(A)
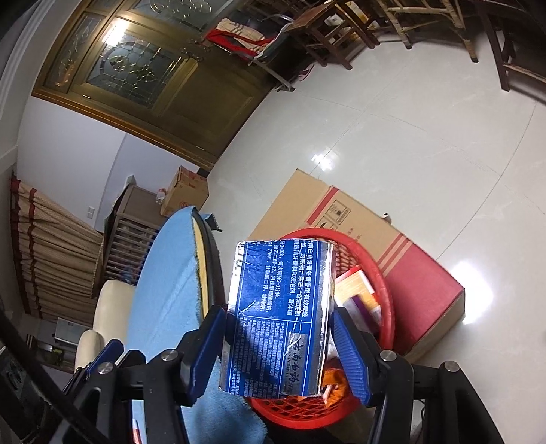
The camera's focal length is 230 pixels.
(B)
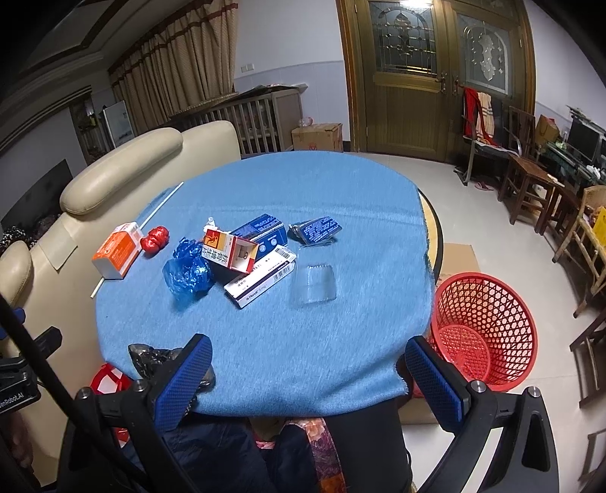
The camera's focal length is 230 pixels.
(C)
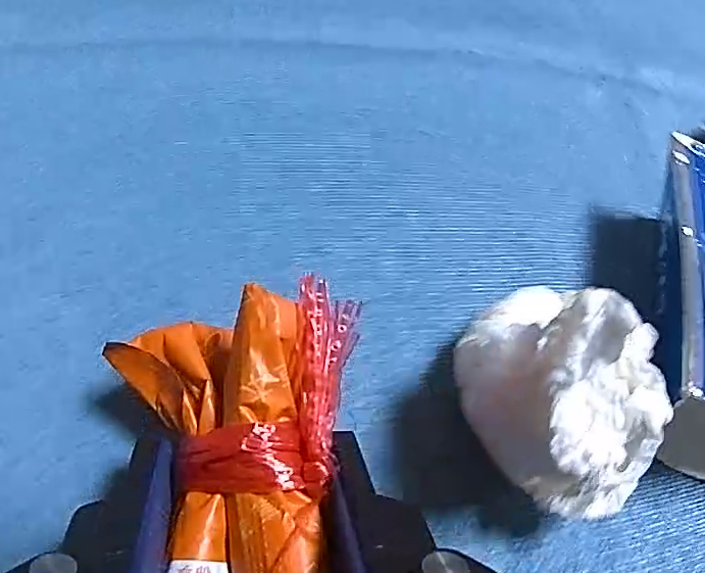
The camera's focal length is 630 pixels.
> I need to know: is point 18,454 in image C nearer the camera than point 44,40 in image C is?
yes
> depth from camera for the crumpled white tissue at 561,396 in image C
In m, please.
approximately 0.111 m
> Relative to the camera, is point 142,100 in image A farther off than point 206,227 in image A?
yes
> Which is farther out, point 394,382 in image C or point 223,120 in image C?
point 223,120 in image C
